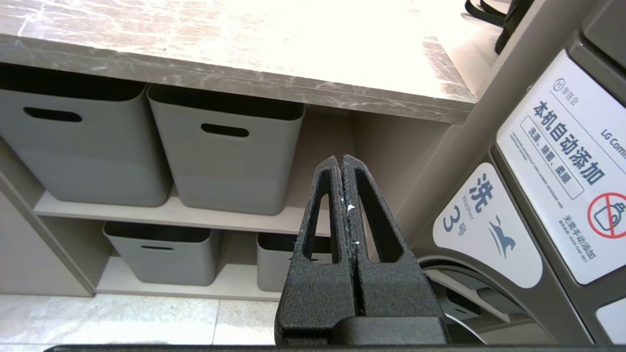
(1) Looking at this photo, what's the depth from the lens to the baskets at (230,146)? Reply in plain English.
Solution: The camera sees the baskets at (230,146) at a depth of 22.0in.
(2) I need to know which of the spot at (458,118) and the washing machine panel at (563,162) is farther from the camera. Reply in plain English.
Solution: Of the two, the spot at (458,118) and the washing machine panel at (563,162), the farther is the spot at (458,118).
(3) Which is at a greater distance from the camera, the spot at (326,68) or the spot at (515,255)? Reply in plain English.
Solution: Looking at the spot at (326,68) and the spot at (515,255), the one further back is the spot at (326,68).
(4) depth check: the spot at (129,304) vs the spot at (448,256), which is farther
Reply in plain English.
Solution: Between the spot at (129,304) and the spot at (448,256), the greater distance from the camera belongs to the spot at (129,304).
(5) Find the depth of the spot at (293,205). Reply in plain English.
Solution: The camera sees the spot at (293,205) at a depth of 30.8in.
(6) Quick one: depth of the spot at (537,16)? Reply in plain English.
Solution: The depth of the spot at (537,16) is 12.4in.
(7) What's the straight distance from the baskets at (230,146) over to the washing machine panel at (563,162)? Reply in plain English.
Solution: The Euclidean distance from the baskets at (230,146) to the washing machine panel at (563,162) measures 18.4in.
